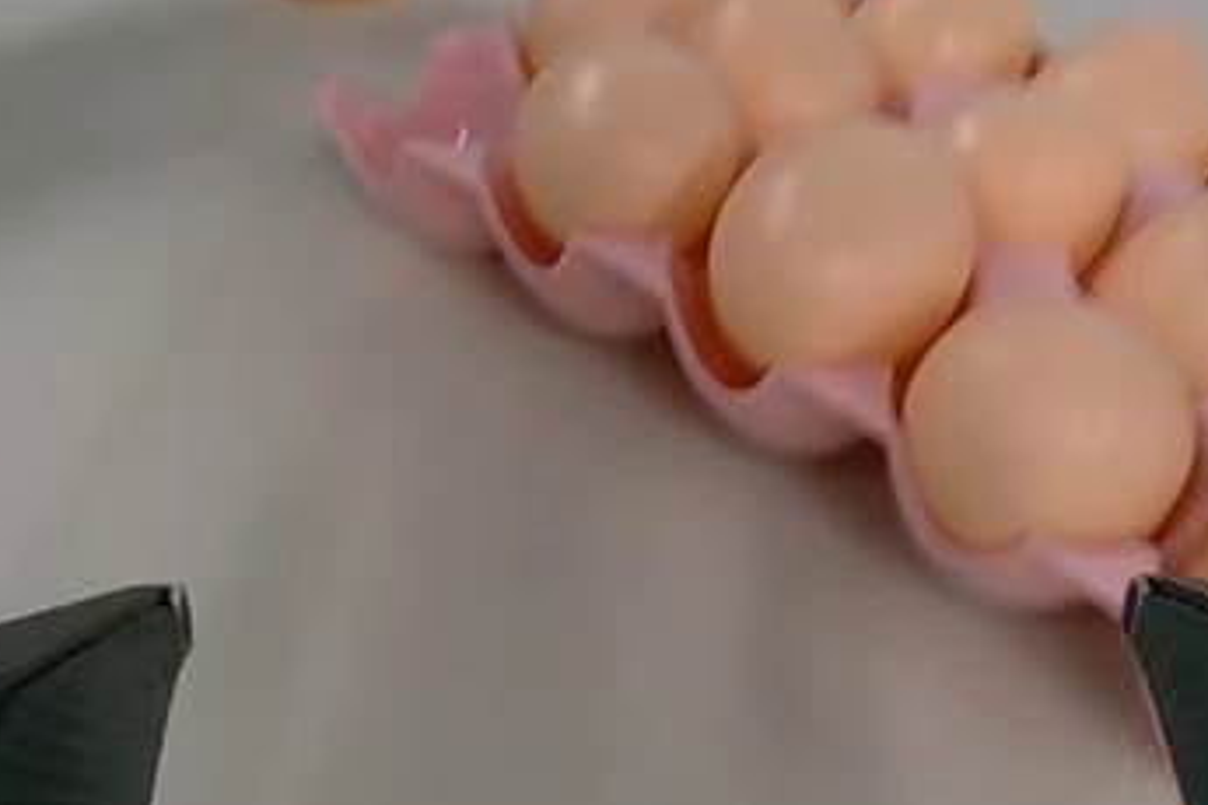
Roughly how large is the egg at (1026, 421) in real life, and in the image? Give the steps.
Actual size ≈ 4.0 cm
Endpoints: (906, 429), (1192, 412)
Size in pixels = √((1192 − 906)² + (429 − 412)²) = 287 px
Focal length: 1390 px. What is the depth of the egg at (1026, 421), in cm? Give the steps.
Depth = focal length × actual size ÷ size in pixels = 1390 × 4.0 ÷ 287 = 19.4 cm
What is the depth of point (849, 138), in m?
0.216
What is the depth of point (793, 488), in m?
0.235
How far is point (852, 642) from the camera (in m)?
0.211
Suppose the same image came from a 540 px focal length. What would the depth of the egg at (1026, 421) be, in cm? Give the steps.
Depth = focal length × actual size ÷ size in pixels = 540 × 4.0 ÷ 287 = 7.5 cm
